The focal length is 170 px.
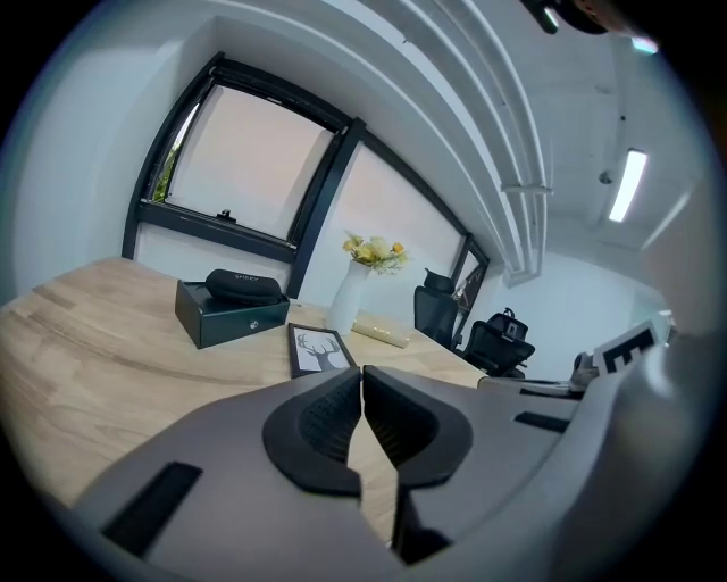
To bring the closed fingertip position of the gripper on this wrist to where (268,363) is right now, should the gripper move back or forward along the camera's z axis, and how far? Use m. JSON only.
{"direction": "forward", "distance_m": 0.175}

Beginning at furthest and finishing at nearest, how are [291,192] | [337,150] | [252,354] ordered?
1. [291,192]
2. [337,150]
3. [252,354]

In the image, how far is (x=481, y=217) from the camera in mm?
1395

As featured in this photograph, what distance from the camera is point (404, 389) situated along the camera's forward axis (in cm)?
7.7

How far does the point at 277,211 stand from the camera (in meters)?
0.90

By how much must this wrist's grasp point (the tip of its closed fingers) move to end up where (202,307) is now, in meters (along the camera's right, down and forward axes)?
(-0.286, -0.017, 0.124)

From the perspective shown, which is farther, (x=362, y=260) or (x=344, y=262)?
(x=344, y=262)

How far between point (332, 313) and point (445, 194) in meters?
1.43

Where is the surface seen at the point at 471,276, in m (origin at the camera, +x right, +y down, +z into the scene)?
(1.710, -0.150, 2.394)

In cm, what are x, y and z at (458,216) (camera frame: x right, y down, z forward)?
(100.2, -72.8, 157.1)

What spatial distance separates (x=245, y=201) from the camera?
787 mm

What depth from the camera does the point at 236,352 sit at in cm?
26.8

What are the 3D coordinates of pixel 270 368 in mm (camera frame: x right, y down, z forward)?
(-166, 151, 273)

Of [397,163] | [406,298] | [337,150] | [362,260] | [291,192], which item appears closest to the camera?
[362,260]

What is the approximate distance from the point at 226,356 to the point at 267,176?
95.6cm

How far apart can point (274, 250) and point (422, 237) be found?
1.21m

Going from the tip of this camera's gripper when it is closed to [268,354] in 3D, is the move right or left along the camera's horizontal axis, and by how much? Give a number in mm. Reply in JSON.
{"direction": "left", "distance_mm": 196}

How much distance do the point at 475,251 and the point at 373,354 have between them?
227.3 centimetres

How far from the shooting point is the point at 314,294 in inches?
41.15

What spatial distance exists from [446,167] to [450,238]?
2.880ft

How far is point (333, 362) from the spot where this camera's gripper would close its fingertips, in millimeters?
283

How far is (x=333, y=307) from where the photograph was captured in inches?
20.89

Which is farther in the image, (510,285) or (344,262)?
(510,285)

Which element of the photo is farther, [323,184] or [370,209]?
[370,209]

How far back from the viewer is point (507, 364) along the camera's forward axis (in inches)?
39.34

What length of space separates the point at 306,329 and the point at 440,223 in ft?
5.29

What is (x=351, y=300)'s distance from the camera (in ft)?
1.70
